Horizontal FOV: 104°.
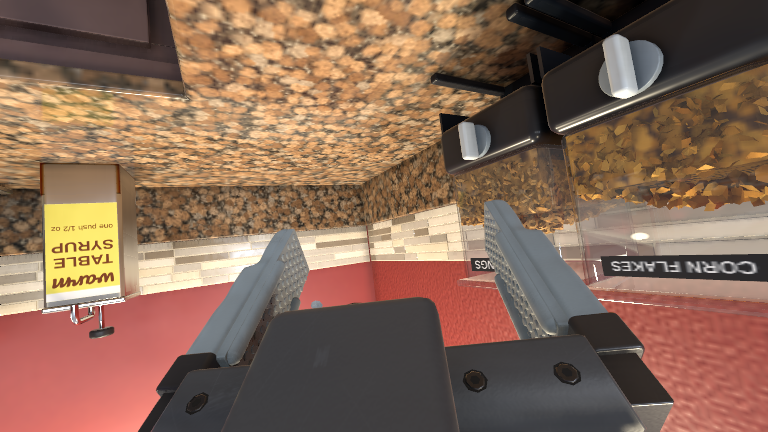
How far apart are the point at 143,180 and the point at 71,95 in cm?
49.9

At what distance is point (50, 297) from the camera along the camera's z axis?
2.013 ft

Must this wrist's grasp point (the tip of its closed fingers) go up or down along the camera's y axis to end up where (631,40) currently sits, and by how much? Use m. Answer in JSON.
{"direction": "up", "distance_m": 0.154}

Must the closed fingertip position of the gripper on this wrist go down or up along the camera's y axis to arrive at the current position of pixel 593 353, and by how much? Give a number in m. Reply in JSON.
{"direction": "down", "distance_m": 0.017}

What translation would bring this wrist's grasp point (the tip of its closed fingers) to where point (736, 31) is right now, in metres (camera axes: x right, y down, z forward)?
(0.226, -0.132, 0.040)

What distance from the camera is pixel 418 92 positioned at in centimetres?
52.4

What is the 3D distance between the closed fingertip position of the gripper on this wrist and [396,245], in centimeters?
91.0

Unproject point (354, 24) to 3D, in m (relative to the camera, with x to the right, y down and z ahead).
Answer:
(-0.034, -0.218, 0.345)

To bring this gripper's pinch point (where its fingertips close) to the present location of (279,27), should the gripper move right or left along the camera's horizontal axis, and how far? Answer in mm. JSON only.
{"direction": "left", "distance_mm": 119}

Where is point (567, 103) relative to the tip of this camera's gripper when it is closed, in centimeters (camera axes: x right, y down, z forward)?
(17.4, -12.0, 13.6)

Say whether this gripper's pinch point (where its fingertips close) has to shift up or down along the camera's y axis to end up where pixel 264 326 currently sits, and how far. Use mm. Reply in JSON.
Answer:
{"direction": "down", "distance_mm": 30}

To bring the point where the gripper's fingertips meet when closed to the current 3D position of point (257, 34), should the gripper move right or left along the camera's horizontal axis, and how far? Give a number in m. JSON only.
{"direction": "left", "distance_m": 0.146}

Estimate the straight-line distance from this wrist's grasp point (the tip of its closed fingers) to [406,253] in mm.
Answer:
864

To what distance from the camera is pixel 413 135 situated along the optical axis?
0.74 m

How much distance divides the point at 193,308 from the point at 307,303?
0.36 metres

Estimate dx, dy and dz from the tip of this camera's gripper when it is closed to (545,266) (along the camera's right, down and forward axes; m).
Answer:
(0.049, 0.005, -0.058)

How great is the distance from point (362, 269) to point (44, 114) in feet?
3.15

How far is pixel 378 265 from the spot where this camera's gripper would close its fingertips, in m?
1.06

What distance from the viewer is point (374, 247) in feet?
3.98

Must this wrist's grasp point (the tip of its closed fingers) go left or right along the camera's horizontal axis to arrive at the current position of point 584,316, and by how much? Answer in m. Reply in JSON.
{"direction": "right", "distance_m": 0.049}
